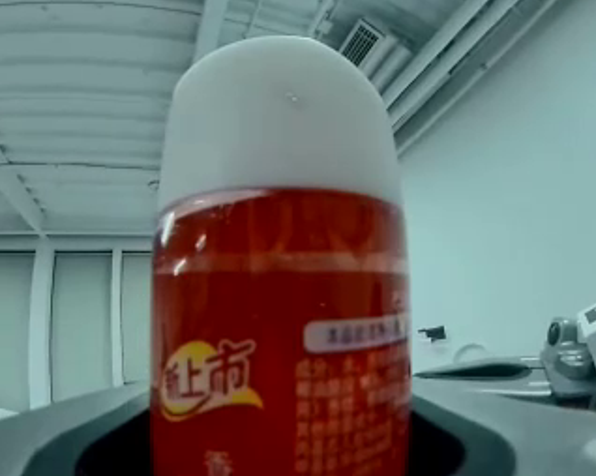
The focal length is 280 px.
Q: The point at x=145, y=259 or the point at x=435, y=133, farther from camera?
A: point at x=145, y=259
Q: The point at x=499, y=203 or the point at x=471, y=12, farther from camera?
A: point at x=499, y=203
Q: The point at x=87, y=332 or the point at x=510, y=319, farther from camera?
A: point at x=87, y=332
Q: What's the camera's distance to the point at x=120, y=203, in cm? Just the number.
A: 278
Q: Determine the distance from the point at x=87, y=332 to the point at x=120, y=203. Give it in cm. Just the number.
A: 159
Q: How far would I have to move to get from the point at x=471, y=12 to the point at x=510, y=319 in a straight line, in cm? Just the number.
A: 163
